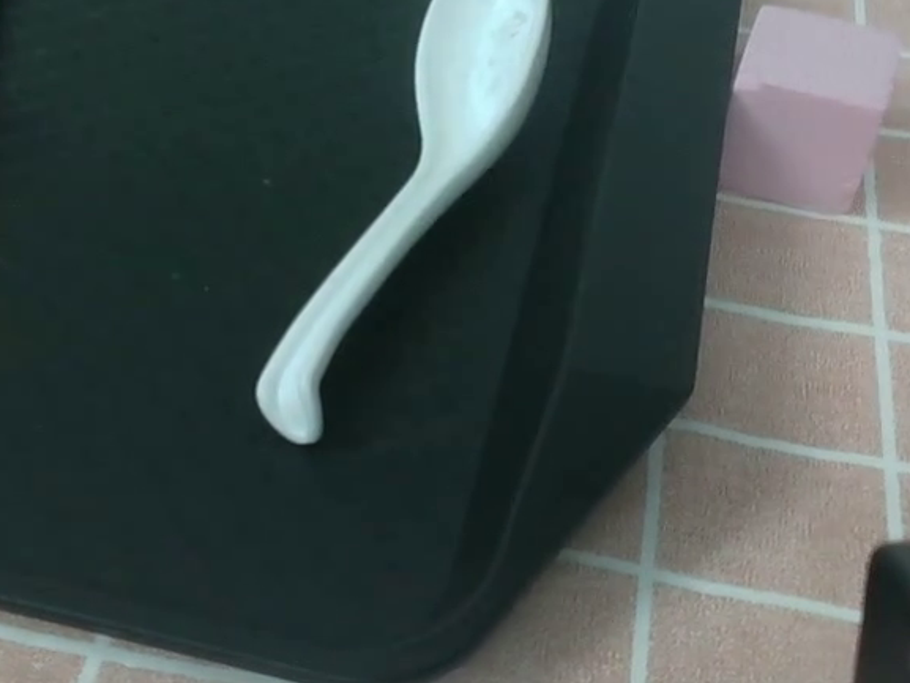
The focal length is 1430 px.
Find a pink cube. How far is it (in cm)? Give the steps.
Location: (813, 82)
Edges: (786, 203), (829, 17)
Size in pixels = √((829 − 786)² + (203 − 17)²) = 191 px
Actual size ≈ 4.9 cm
Distance from the camera = focal length × actual size ÷ size in pixels = 1430 × 4.9 ÷ 191 = 36.7 cm
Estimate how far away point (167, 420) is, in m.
0.30
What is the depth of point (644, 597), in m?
0.28
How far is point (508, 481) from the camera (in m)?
0.28
